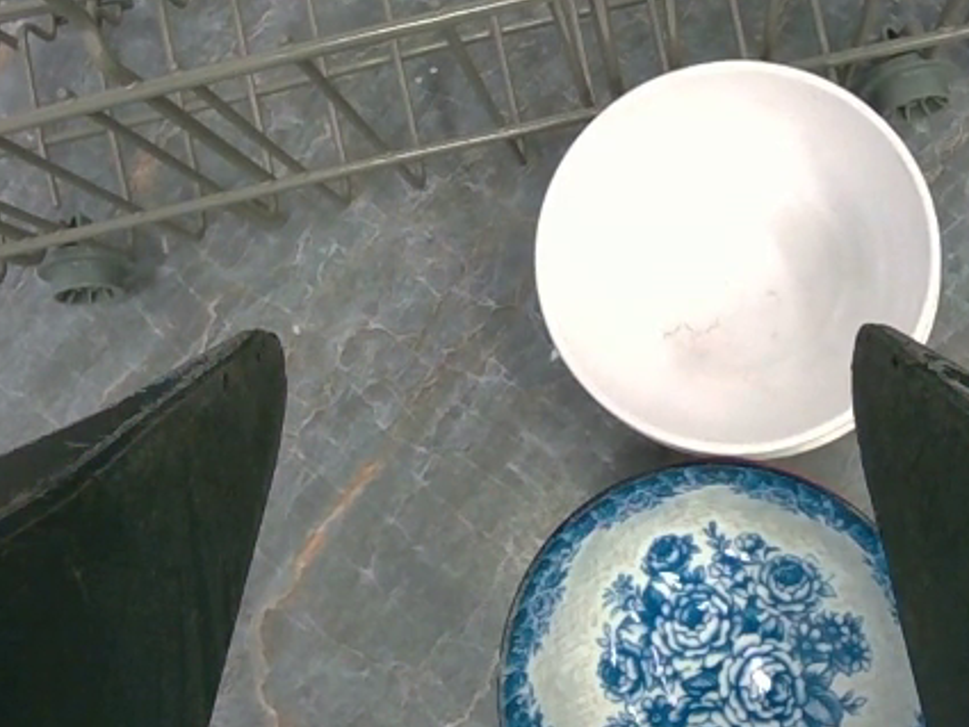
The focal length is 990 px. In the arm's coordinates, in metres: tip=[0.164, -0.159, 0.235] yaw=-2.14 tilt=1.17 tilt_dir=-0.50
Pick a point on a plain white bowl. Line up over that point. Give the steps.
Plain white bowl: pixel (739, 215)
Where the gripper would land: (642, 422)
Gap right in the image ≈ 0.029 m
Gap up in the image ≈ 0.068 m
Image right, in the arm's axes = (cos(yaw), sin(yaw)) = (cos(-2.14), sin(-2.14)) = (-0.539, -0.842)
Image up, in the arm's axes = (-sin(yaw), cos(yaw)) = (0.842, -0.539)
Move = gap right × image right + gap up × image up = 0.029 × (-0.539, -0.842) + 0.068 × (0.842, -0.539) = (0.042, -0.061) m
Goal = tip + move = (0.164, -0.159) + (0.042, -0.061) = (0.206, -0.220) m
Distance to move = √(0.042² + (-0.061)²) = 0.074 m
Lined up to begin with (within 0.02 m)? 0.074 ≥ 0.02, so no
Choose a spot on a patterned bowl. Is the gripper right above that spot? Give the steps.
Patterned bowl: pixel (705, 636)
Where the gripper would land: (642, 422)
Gap right in the image ≈ 0.013 m
Gap up in the image ≈ -0.061 m
Image right, in the arm's axes = (cos(yaw), sin(yaw)) = (cos(-2.14), sin(-2.14)) = (-0.539, -0.842)
Image up, in the arm's axes = (-sin(yaw), cos(yaw)) = (0.842, -0.539)
Move = gap right × image right + gap up × image up = 0.013 × (-0.539, -0.842) + (-0.061) × (0.842, -0.539) = (-0.058, 0.022) m
Goal = tip + move = (0.164, -0.159) + (-0.058, 0.022) = (0.106, -0.137) m
Distance to move = √((-0.058)² + 0.022²) = 0.062 m
Lined up (within 0.02 m)? 0.062 ≥ 0.02, so no
